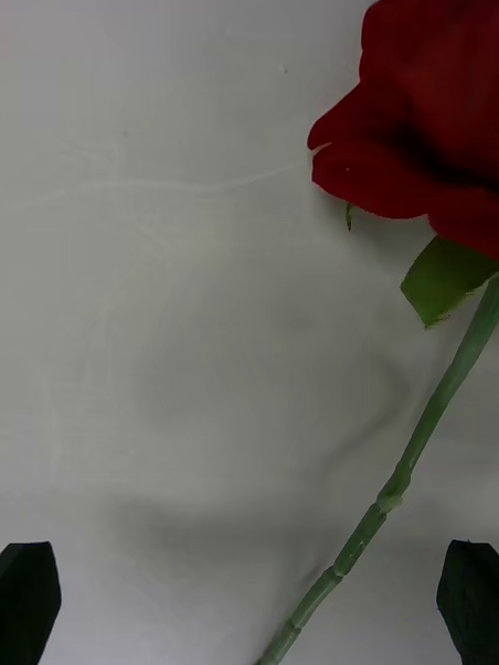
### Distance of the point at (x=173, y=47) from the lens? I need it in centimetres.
Roughly 10.1 centimeters.

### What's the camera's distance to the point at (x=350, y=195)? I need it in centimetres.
Roughly 10.6 centimeters.

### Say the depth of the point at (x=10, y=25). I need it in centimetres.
Roughly 10.1 centimeters.

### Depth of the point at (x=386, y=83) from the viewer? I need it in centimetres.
Roughly 9.6 centimeters.

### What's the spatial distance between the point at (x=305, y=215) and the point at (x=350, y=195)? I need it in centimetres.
Roughly 1.2 centimeters.

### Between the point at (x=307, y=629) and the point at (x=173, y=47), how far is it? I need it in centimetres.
Roughly 18.9 centimeters.

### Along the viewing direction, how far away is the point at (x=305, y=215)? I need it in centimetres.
Roughly 11.2 centimeters.

